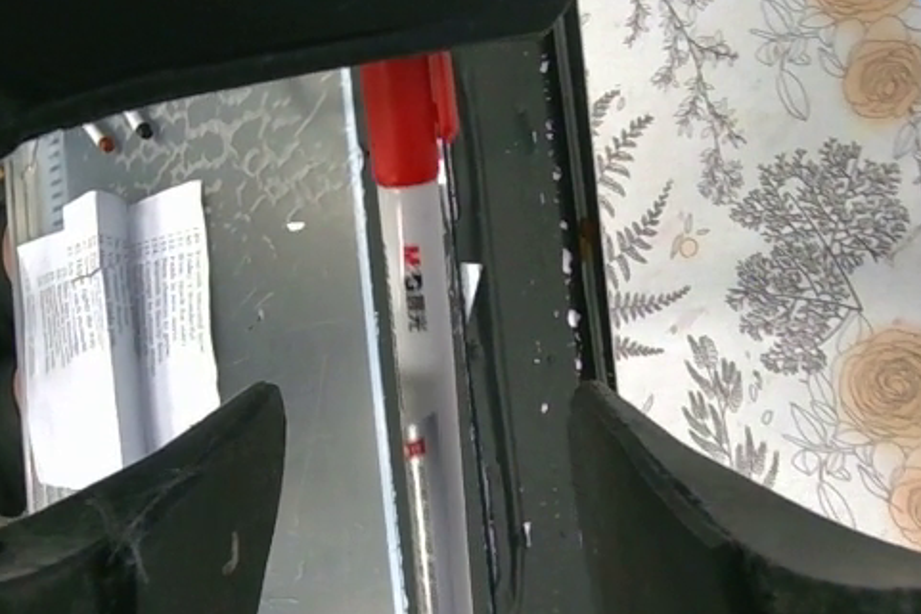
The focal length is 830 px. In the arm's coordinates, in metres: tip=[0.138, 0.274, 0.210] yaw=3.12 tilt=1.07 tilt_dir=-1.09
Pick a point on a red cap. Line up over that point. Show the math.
Red cap: at (412, 117)
Spot straight below the gripper: (423, 400)
Offset right in the picture ≈ 0.013 m
Offset up in the picture ≈ 0.046 m
Picture right, in the arm's axes = (cos(yaw), sin(yaw)) = (cos(3.12), sin(3.12)) = (-1.000, 0.022)
Picture up, in the arm's axes = (-sin(yaw), cos(yaw)) = (-0.022, -1.000)
Move = offset right · picture right + offset up · picture up = 0.013 · (-1.000, 0.022) + 0.046 · (-0.022, -1.000) = (-0.014, -0.046) m
New position = tip + move = (0.138, 0.274) + (-0.014, -0.046) = (0.124, 0.228) m
Length of the move = √((-0.014)² + (-0.046)²) = 0.048 m
Lined up already (within 0.02 m)? 0.048 ≥ 0.02, so no
